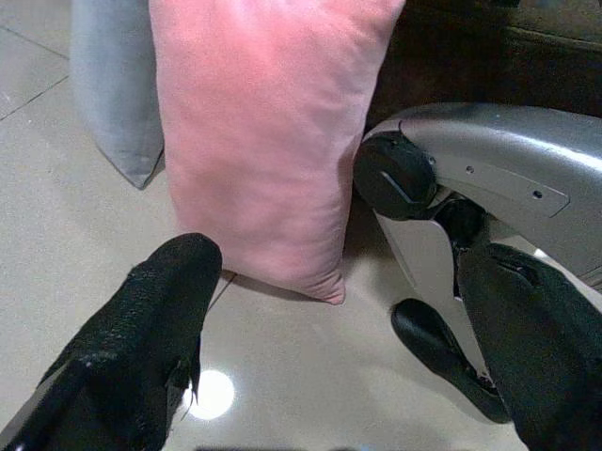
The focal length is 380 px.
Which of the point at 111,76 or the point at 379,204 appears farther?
the point at 111,76

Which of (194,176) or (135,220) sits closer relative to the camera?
(194,176)

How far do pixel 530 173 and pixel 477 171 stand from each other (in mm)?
41

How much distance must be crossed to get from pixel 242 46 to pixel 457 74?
214 mm

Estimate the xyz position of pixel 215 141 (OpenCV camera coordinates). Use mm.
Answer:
(-96, -88, 407)

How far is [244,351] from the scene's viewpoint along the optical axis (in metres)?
0.566

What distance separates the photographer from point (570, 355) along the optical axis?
0.065 metres

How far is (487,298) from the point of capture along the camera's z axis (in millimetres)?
89

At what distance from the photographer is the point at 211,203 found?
46.9cm

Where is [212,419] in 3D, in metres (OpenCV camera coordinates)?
(-0.129, 0.266, 0.523)

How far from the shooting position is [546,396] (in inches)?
2.75

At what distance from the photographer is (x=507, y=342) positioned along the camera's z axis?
3.21 inches

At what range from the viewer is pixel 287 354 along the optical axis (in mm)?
570

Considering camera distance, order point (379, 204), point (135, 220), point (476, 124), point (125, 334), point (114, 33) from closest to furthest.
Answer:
1. point (125, 334)
2. point (476, 124)
3. point (379, 204)
4. point (114, 33)
5. point (135, 220)

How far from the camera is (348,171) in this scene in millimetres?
403

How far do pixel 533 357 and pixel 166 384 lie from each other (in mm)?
70

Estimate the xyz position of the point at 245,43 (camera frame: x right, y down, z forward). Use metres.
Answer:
(-0.054, -0.162, 0.342)

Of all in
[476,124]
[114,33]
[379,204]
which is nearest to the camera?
[476,124]

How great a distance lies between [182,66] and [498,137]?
301 mm

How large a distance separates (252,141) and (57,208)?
1.520 feet

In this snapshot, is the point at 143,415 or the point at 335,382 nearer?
the point at 143,415

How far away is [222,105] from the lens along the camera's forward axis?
0.380 metres

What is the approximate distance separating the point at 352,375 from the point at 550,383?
1.750ft
